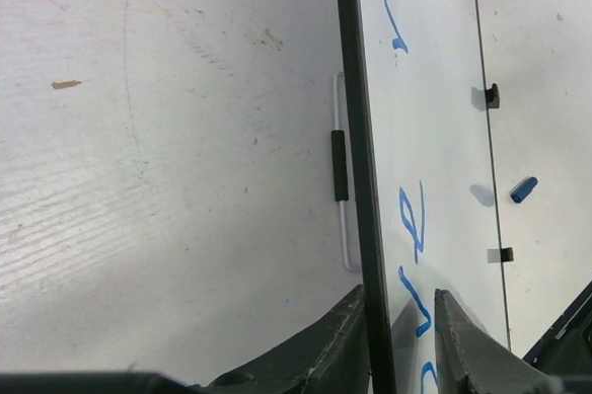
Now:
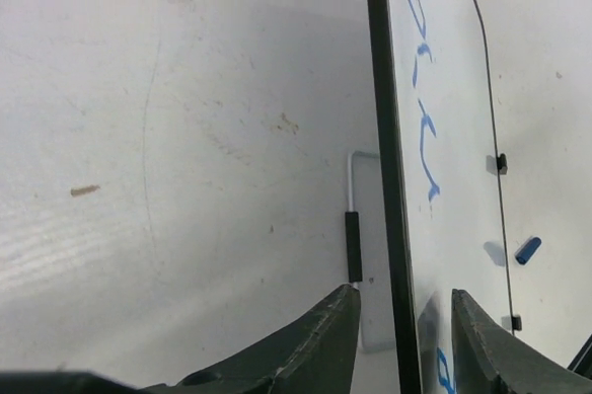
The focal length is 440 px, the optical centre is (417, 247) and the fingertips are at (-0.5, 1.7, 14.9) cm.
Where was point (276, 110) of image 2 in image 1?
[259, 25]
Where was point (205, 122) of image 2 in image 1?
[187, 29]
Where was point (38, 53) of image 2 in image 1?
out of view
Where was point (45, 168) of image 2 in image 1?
[25, 59]
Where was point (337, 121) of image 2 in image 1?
[322, 41]
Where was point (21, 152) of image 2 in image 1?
[1, 40]
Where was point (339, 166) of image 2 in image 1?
[324, 86]
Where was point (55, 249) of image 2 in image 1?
[37, 138]
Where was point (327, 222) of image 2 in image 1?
[313, 140]
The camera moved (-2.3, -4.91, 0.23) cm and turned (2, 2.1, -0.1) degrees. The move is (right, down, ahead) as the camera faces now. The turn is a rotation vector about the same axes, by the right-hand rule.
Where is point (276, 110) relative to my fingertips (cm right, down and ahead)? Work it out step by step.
Match in image 1: (259, 25)
Lens distortion: small
Corrected for the turn = (259, 25) rotated by (-2, -2.1, 0.1) degrees = (244, 41)
Shift in y = 41 − 110 = -69 px
Pixels from centre = 41 − 247 = -206 px
Depth = (focal length × move down − pixels from centre × move ahead) ÷ shift = (440 × (-4.91) − (-206) × 0.23) ÷ (-69) = (-2160.4 − (-47.38)) ÷ (-69) = -2113.02 ÷ (-69) = 30.6 cm
Right of the camera = (x − centre x) × depth ÷ focal length = (276 − 417) × 30.6 ÷ 440 = -9.8 cm
Down from the camera = (y − centre y) × depth ÷ focal length = (110 − 247) × 30.6 ÷ 440 = -9.5 cm
Offset = (right, down, depth) − fingertips = (-9.8, -9.5, 30.6) − (-0.5, 1.7, 14.9) = (-9.3, -11.2, 15.7) cm
Would the fingertips close on that exact spot? no
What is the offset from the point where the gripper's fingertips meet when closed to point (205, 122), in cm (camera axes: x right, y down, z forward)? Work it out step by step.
Match in image 1: (187, 29)
Lens distortion: small
Corrected for the turn = (187, 29) rotated by (-2, -2.1, 0.1) degrees = (170, 43)
Shift in y = 43 − 122 = -79 px
Pixels from centre = 43 − 247 = -204 px
Depth = (focal length × move down − pixels from centre × move ahead) ÷ shift = (440 × (-4.91) − (-204) × 0.23) ÷ (-79) = (-2160.4 − (-46.92)) ÷ (-79) = -2113.48 ÷ (-79) = 26.8 cm
Right of the camera ≈ -13.0 cm
Down from the camera ≈ -7.7 cm
Offset = (right, down, depth) − fingertips = (-13.0, -7.7, 26.8) − (-0.5, 1.7, 14.9) = (-12.5, -9.4, 11.9) cm
Would the fingertips close on that exact spot? no
